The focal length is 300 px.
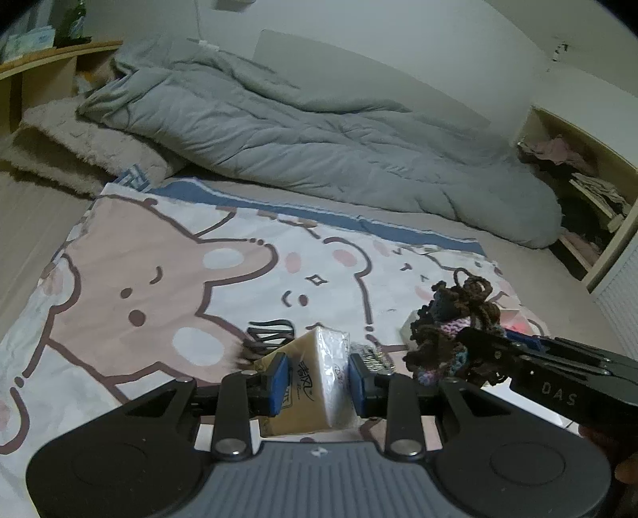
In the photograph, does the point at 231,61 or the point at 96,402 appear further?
the point at 231,61

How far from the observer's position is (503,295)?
2.089 ft

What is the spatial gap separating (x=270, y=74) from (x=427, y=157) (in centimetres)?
64.0

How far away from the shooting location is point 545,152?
107.0cm

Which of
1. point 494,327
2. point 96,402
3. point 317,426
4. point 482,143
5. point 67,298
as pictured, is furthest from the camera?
point 482,143

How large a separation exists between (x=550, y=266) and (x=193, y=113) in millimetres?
1352

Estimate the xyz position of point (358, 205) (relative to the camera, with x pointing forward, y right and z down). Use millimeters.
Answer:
(774, 107, -231)

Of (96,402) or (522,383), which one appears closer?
(522,383)

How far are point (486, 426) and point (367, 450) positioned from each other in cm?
3.2

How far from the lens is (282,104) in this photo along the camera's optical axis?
781 mm

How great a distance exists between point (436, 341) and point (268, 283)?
0.977ft

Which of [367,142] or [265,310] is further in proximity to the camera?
[367,142]

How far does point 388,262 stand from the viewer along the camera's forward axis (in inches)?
23.28

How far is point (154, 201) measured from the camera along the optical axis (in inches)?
18.15

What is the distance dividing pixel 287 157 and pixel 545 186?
1194mm

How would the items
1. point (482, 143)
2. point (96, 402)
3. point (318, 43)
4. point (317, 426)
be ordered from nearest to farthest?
point (317, 426) → point (96, 402) → point (318, 43) → point (482, 143)

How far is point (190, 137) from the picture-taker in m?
0.543

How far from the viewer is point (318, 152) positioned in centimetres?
71.7

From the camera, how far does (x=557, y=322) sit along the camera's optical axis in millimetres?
680

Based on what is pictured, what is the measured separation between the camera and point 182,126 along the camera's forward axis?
521mm

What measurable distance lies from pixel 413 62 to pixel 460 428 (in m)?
1.407

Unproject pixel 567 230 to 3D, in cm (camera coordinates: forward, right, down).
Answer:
(106.5, 122.7, -29.8)

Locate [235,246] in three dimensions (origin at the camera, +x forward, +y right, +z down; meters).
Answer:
(0.482, -0.140, -0.076)
